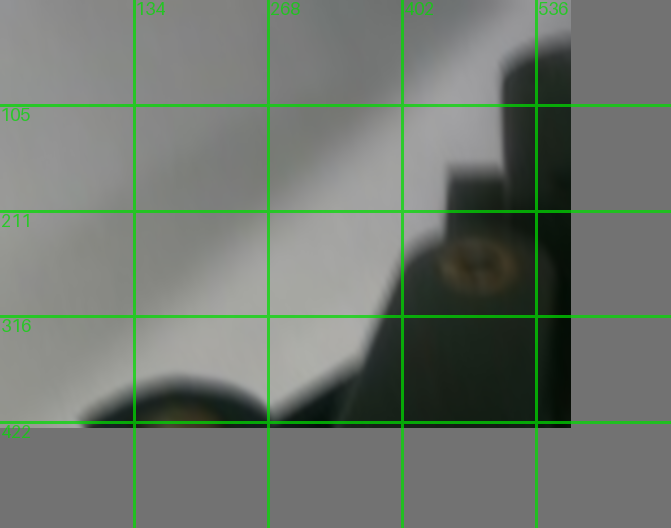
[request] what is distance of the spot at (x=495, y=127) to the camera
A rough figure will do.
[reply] 14cm
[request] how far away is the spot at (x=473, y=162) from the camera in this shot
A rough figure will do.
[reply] 14cm
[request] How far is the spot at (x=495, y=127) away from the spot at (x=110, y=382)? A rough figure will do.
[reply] 7cm
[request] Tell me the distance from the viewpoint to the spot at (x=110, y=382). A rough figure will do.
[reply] 15cm
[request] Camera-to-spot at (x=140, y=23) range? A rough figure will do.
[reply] 15cm
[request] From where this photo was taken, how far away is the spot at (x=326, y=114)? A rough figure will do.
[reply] 14cm
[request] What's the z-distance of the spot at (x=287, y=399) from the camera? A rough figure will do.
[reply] 14cm
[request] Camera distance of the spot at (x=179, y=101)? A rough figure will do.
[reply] 15cm
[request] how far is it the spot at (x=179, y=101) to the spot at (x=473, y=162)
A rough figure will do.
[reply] 5cm
